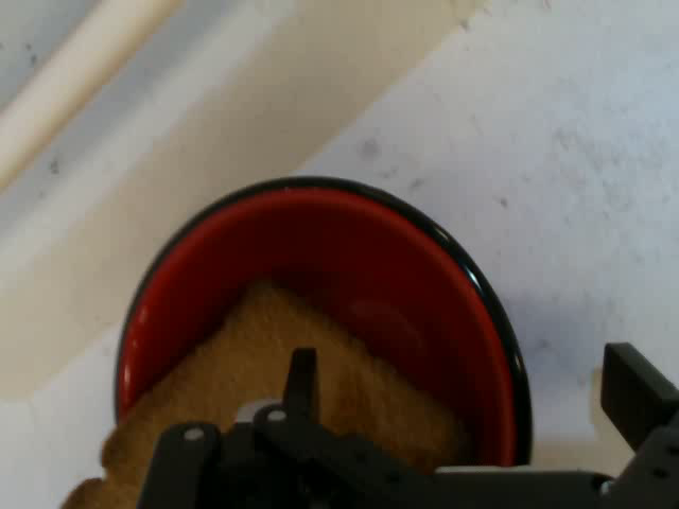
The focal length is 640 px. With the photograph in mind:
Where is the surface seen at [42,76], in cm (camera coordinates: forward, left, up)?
(18.6, 8.5, 5.1)

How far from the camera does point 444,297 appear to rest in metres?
0.230

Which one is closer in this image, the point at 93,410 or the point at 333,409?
the point at 333,409

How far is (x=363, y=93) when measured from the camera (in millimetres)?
272

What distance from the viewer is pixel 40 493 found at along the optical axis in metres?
0.335

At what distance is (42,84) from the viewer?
187 millimetres

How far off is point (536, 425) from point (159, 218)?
7.60 inches

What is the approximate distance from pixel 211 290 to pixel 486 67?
140 millimetres

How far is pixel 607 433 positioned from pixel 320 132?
16.4cm

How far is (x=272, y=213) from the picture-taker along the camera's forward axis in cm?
23.4

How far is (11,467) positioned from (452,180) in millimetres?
275

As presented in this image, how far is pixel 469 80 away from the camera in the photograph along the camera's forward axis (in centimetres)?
25.4

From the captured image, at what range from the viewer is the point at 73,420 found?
0.328m

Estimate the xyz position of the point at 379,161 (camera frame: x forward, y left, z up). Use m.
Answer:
(0.268, -0.016, 0.039)

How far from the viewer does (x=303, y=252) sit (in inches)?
10.15

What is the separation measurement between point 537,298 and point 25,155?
0.182 m

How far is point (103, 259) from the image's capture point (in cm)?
32.4

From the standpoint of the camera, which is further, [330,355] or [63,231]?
[63,231]

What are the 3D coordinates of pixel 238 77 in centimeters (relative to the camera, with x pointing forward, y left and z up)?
(29.6, 4.7, 8.1)

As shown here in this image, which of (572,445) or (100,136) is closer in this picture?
(572,445)

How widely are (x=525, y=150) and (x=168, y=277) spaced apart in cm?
14.4
